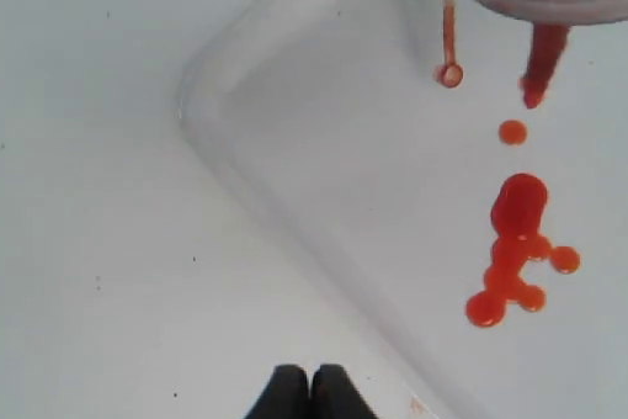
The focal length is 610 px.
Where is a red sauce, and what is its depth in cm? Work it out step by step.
Position in the image: (516, 240)
Edge pixels: (492, 247), (575, 269)
Apparent size = sqrt((575 - 492)^2 + (269 - 247)^2) = 86 px
True size: about 3.2 cm
Depth = focal length * true size / apparent size = 610 * 3.2 / 86 = 22.7 cm
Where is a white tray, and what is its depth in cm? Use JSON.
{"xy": [313, 162], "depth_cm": 25.8}
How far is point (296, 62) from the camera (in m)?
0.267
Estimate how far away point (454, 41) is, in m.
0.260
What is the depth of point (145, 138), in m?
0.270
